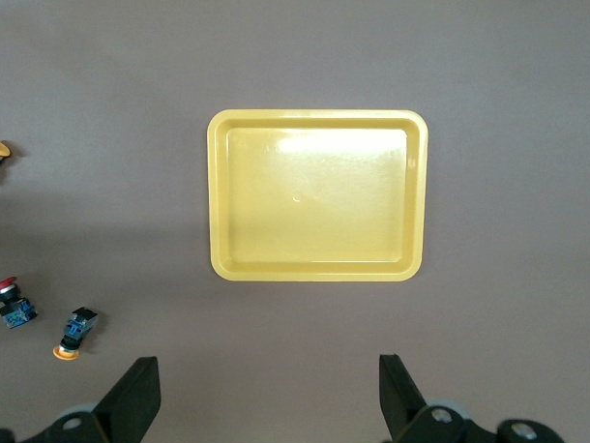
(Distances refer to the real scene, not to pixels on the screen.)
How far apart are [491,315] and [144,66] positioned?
69.4 centimetres

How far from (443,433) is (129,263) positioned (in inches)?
24.22

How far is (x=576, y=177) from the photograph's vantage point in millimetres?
592

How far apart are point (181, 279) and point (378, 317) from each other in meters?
0.337

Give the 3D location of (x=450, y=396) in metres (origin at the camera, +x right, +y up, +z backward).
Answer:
(0.271, -0.305, -0.644)

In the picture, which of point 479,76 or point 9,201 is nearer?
point 479,76

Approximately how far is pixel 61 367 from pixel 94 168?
357mm

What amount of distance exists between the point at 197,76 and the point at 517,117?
1.649 feet

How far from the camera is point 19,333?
0.644m

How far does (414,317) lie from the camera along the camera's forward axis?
24.67 inches

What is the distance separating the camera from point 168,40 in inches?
22.65

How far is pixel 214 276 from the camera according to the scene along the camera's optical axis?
0.623 metres

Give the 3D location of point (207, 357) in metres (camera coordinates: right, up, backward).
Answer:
(-0.151, -0.235, -0.643)

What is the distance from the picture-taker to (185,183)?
604 mm

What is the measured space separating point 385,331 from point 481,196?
0.270 meters

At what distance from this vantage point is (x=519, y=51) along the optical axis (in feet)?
1.867

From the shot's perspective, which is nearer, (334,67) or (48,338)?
(334,67)

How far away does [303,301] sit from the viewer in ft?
2.053

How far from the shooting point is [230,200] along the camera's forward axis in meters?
0.606

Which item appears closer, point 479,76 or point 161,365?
point 479,76

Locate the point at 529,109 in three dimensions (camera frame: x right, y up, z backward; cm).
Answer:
(36.5, 17.4, -58.0)
